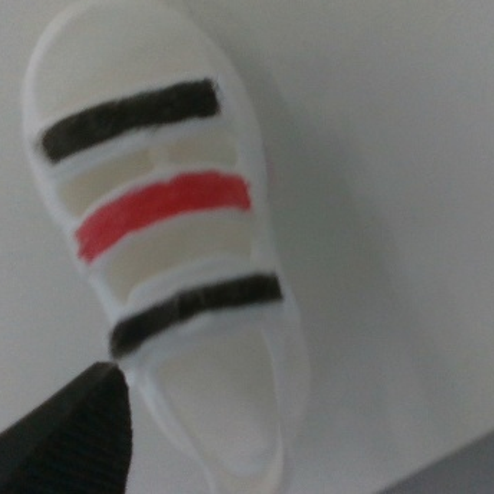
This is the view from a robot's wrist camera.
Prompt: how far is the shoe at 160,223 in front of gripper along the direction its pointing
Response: approximately 45 millimeters

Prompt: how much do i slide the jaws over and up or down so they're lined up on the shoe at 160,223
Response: left by 38 millimeters, up by 21 millimeters

